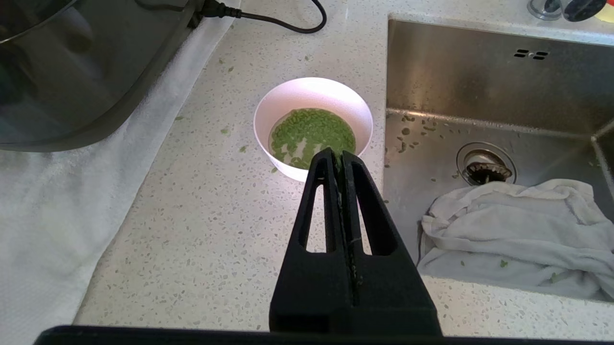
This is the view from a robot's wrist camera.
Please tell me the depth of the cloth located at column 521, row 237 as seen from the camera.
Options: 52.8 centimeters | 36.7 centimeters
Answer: 52.8 centimeters
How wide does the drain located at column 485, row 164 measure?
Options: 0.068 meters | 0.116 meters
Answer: 0.116 meters
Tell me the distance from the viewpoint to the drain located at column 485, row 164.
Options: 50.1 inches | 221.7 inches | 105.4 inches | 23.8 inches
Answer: 23.8 inches
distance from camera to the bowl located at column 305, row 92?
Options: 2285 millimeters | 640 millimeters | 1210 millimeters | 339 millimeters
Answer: 339 millimeters
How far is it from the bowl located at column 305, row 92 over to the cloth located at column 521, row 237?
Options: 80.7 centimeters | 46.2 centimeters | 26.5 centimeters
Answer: 46.2 centimeters
